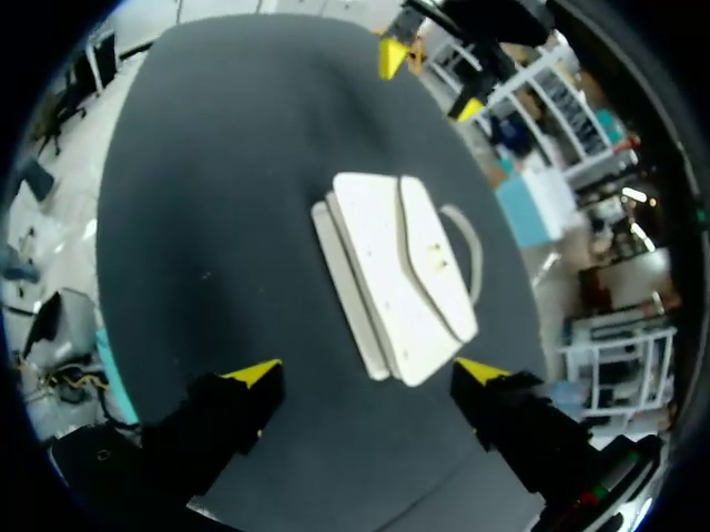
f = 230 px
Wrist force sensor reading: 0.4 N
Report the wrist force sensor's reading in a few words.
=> 0.4 N
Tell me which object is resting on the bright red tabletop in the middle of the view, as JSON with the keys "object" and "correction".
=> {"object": "a pale bag-like item with a flap and a curved handle", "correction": "the tabletop is dark grey, not bright red"}
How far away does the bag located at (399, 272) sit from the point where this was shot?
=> 20.9 centimeters
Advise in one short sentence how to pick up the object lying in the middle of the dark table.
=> Grip it gently by its curved handle or across its narrow side, and lift it slowly.
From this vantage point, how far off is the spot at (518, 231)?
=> 147.1 centimeters
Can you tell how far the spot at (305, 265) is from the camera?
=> 23.0 centimeters
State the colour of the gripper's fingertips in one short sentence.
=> The gripper's fingertips are yellow.
